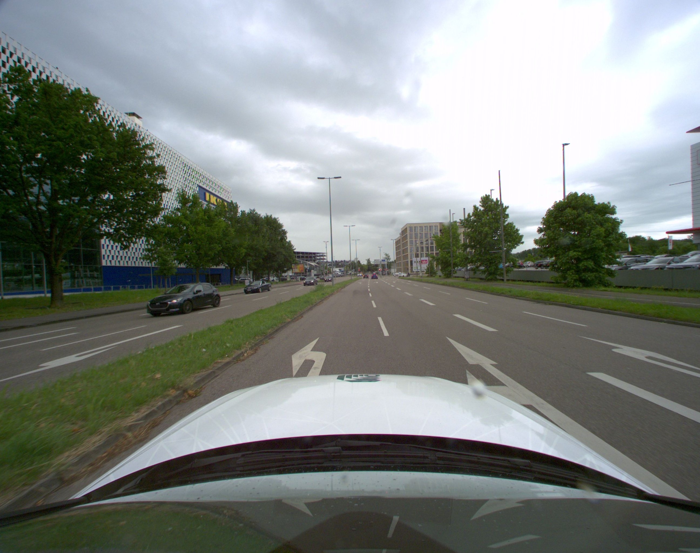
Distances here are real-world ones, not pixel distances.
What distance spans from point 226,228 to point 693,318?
47.9 m

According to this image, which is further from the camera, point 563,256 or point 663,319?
point 563,256

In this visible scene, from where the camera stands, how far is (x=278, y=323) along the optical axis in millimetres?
7464

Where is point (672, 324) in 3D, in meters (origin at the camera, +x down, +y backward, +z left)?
(1.36, -7.23, -8.77)

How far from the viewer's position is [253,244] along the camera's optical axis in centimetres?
5004

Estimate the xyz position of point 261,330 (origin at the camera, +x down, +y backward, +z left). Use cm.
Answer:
(128, -619, 221)

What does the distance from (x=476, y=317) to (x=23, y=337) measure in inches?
576

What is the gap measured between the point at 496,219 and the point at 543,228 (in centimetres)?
1180

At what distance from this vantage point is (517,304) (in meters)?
12.2

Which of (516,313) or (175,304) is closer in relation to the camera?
(516,313)

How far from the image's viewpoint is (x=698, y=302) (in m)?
9.76

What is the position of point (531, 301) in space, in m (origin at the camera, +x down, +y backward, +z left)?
(1.36, -13.56, -9.12)

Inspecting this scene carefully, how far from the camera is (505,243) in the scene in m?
26.5

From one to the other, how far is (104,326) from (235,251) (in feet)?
111

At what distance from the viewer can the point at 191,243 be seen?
130ft

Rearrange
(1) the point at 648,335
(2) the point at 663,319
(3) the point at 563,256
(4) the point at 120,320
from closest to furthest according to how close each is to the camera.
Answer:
(1) the point at 648,335 → (2) the point at 663,319 → (4) the point at 120,320 → (3) the point at 563,256

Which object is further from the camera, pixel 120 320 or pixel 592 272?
pixel 592 272

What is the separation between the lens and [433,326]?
24.5 ft

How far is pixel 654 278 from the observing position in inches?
736

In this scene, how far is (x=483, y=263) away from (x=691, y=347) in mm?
27500

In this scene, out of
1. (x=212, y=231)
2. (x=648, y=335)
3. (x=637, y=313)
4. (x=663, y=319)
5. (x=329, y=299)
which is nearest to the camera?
(x=648, y=335)

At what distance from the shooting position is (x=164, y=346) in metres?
4.97

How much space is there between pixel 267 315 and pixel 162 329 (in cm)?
304
